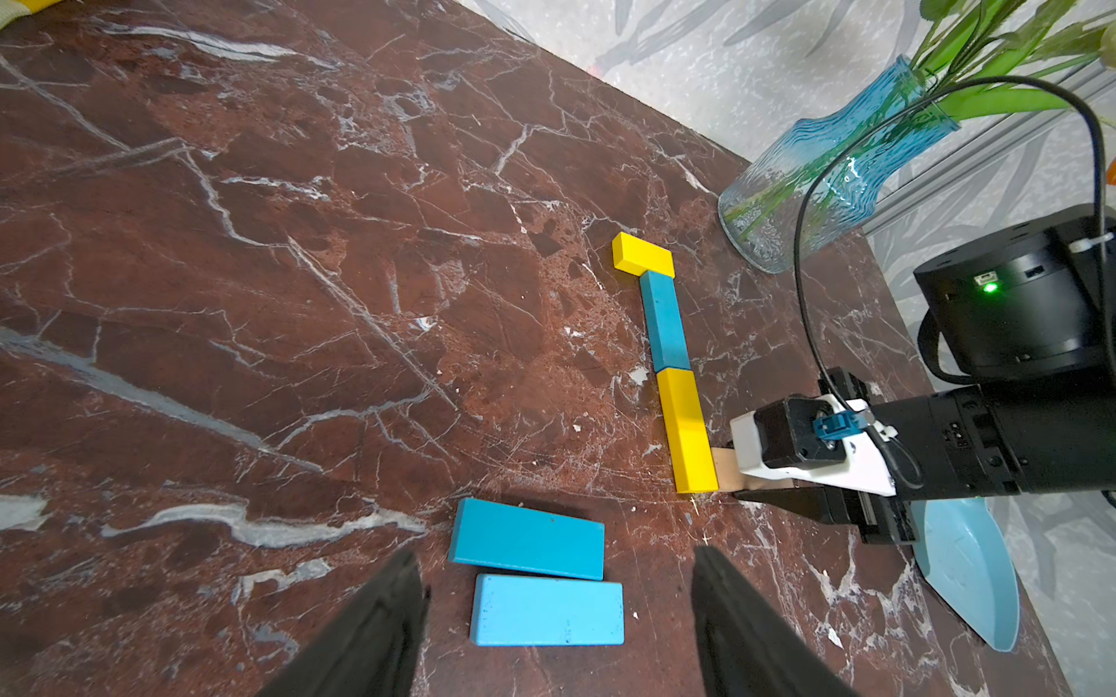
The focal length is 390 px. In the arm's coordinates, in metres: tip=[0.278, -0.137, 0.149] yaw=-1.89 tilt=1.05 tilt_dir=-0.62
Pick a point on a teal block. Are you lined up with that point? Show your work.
Teal block: pixel (529, 611)
Going straight down, the gripper lands at: (432, 572)
Offset right in the picture ≈ 0.050 m
Offset up in the picture ≈ -0.016 m
Picture right, in the arm's axes = (cos(yaw), sin(yaw)) = (cos(-1.89), sin(-1.89)) = (-0.314, -0.949)
Picture up, in the arm's axes = (-sin(yaw), cos(yaw)) = (0.949, -0.314)
Move = offset right · picture right + offset up · picture up = 0.050 · (-0.314, -0.949) + (-0.016) · (0.949, -0.314) = (-0.031, -0.042) m
Target = tip + move = (0.278, -0.137) + (-0.031, -0.042) = (0.247, -0.179) m
Distance to move = √((-0.031)² + (-0.042)²) = 0.052 m
Lined up (within 0.02 m)? 0.052 ≥ 0.02, so no
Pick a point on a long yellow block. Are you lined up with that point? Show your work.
Long yellow block: pixel (691, 456)
Going straight down, the gripper lands at: (432, 572)
Offset right in the picture ≈ 0.180 m
Offset up in the picture ≈ 0.073 m
Picture right, in the arm's axes = (cos(yaw), sin(yaw)) = (cos(-1.89), sin(-1.89)) = (-0.314, -0.949)
Picture up, in the arm's axes = (-sin(yaw), cos(yaw)) = (0.949, -0.314)
Move = offset right · picture right + offset up · picture up = 0.180 · (-0.314, -0.949) + 0.073 · (0.949, -0.314) = (0.013, -0.194) m
Target = tip + move = (0.278, -0.137) + (0.013, -0.194) = (0.291, -0.331) m
Distance to move = √(0.013² + (-0.194)²) = 0.194 m
Lined up (within 0.02 m)? 0.194 ≥ 0.02, so no
